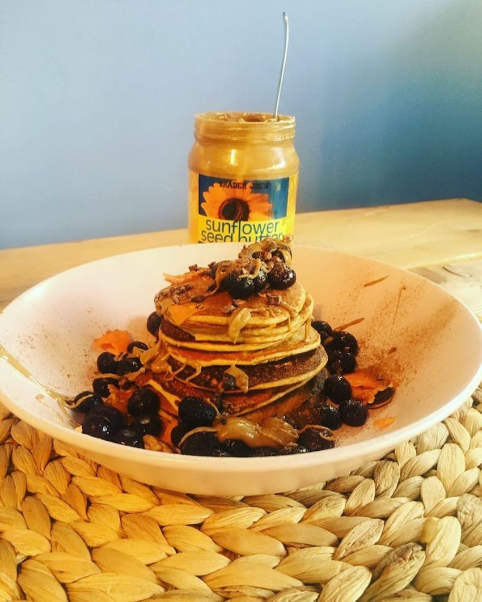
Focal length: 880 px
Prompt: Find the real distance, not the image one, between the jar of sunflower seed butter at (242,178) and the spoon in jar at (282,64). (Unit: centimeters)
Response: 9.7

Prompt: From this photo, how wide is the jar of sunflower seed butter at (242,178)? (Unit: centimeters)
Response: 7.4

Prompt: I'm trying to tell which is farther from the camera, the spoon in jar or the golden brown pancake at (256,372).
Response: spoon in jar

